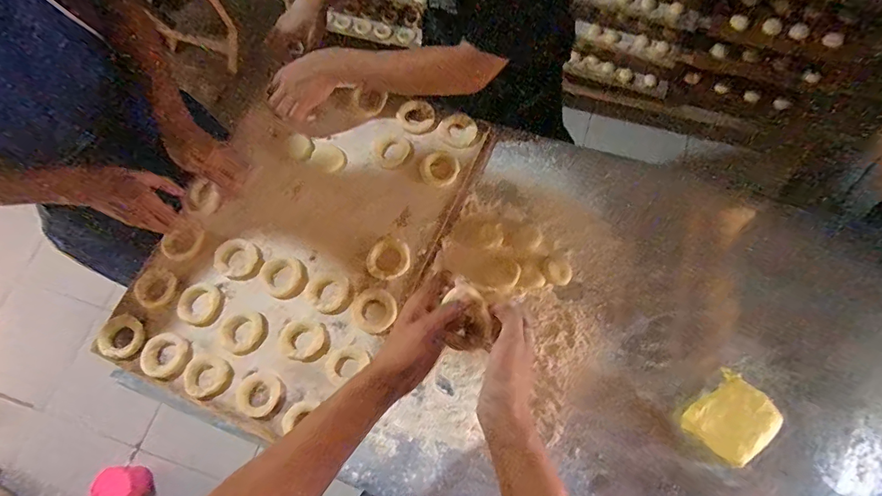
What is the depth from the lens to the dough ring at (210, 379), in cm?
65.0
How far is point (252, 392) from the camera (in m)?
0.636
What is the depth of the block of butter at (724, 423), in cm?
61.4
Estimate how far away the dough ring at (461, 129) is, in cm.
75.6
